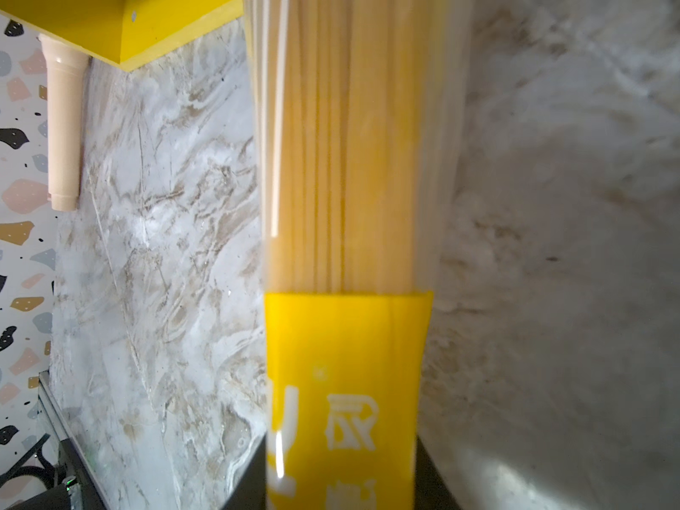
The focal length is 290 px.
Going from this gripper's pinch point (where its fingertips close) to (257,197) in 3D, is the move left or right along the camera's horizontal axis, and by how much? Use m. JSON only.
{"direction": "left", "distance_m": 0.051}

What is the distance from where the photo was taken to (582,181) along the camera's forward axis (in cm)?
9.1

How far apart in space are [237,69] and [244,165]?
0.213 feet

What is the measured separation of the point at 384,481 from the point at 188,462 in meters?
0.25

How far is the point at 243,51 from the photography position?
0.636 feet

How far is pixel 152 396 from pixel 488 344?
29.4 centimetres

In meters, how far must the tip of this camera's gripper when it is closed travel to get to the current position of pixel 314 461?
0.05

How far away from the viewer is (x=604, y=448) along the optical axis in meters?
0.09

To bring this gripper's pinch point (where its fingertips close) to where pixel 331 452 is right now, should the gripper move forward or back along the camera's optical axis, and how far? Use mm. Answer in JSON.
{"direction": "back", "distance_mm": 43}

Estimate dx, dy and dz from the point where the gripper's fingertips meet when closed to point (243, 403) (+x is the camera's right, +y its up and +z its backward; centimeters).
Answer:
(-6.2, -4.1, -9.3)

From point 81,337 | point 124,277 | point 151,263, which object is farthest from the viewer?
point 81,337

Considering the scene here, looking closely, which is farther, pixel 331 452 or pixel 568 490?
pixel 568 490

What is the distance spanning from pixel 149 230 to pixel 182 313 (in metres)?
0.09

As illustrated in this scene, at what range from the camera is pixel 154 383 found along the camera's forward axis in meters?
0.26

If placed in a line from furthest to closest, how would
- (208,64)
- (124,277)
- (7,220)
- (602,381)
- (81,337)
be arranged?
(7,220) → (81,337) → (124,277) → (208,64) → (602,381)

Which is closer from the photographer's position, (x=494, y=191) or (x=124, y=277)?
(x=494, y=191)

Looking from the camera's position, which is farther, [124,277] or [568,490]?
[124,277]

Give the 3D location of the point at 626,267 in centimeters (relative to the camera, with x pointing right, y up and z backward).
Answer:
(8.5, -0.3, -8.5)

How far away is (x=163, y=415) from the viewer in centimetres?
25.3

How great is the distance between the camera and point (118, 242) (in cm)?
32.2

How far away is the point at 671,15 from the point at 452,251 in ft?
0.28

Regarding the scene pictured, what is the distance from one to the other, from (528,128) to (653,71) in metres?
0.03

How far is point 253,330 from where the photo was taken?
183mm

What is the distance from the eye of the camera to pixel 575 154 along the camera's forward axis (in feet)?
0.30

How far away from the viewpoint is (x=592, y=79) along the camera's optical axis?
0.09 meters

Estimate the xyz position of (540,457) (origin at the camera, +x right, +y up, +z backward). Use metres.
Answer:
(0.067, -0.063, -0.096)

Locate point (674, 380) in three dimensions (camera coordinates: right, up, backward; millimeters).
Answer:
(92, -32, -79)
